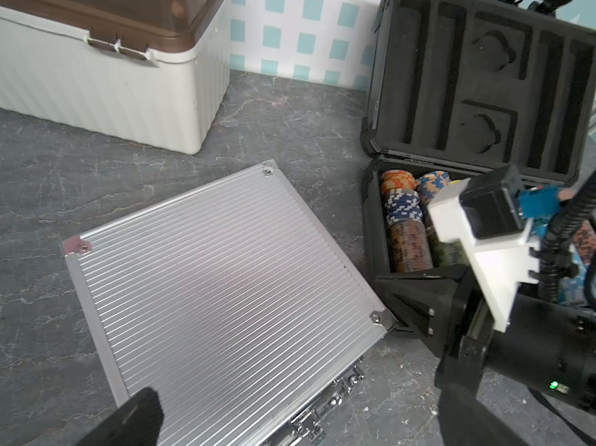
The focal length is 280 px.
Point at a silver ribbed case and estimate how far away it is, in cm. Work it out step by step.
Pixel: (229, 303)
Edges: (107, 378), (362, 278)
Apparent size = sqrt((362 - 107)**2 + (378 - 278)**2) = 274 px
True size ~ 20.9 cm
Depth = focal length * true size / apparent size = 280 * 20.9 / 274 = 21.4 cm
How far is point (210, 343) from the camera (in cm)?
21.3
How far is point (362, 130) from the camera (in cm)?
40.3
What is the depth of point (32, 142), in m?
0.34
